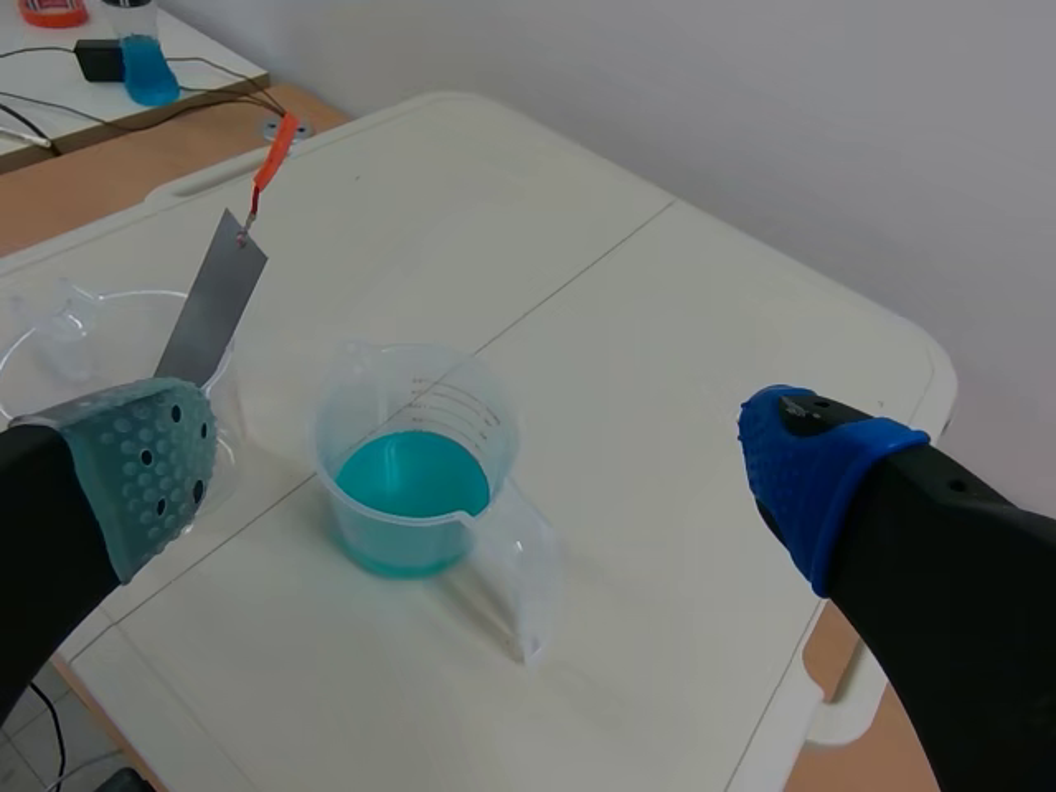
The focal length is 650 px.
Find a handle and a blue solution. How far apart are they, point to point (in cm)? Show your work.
Handle: at (515, 556), depth ≈ 30.6 cm
Blue solution: at (152, 86), depth ≈ 91.6 cm
Offset in the image plane ≈ 75.0 cm
Depth offset = 91.6 - 30.6 = 61.0 cm
Straight-line distance = √(offset in the image plane² + depth offset²) = √(75.0² + 61.0²) = 96.7 cm
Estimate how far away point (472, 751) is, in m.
0.285
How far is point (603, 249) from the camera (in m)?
0.526
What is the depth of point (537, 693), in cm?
30.5
